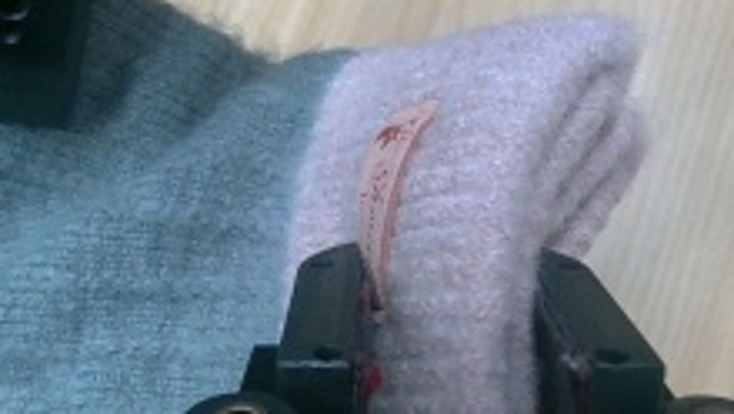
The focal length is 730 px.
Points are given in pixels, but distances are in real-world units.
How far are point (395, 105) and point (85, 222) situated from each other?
0.179ft

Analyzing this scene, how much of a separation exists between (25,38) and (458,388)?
2.79 inches

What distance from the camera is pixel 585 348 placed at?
74 mm

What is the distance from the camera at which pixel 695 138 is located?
0.27m

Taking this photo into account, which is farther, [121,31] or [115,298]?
[121,31]

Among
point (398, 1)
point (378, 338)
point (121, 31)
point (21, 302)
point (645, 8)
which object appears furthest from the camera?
point (398, 1)

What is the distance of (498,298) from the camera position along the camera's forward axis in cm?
8.7

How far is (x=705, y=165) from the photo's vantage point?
265 mm

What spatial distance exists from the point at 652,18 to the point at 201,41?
0.727 ft

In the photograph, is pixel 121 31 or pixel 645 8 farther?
pixel 645 8

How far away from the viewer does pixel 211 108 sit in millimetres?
140

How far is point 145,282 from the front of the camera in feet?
0.38

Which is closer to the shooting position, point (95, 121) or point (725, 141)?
point (95, 121)

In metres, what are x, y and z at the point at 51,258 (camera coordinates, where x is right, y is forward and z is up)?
(-0.050, 0.116, -0.008)

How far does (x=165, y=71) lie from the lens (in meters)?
0.14

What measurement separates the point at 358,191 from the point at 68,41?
0.04 m

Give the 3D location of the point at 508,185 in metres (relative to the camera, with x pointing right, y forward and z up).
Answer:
(0.018, 0.094, 0.003)

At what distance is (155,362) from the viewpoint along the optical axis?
4.22 inches

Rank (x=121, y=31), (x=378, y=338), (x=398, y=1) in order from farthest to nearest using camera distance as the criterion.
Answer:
1. (x=398, y=1)
2. (x=121, y=31)
3. (x=378, y=338)

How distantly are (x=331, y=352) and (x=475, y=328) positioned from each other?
2.1 centimetres

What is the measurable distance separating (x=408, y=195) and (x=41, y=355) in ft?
0.20

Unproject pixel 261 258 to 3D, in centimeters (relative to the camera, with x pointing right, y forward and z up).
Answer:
(-1.7, 11.4, -0.8)

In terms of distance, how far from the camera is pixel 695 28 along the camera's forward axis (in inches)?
11.50
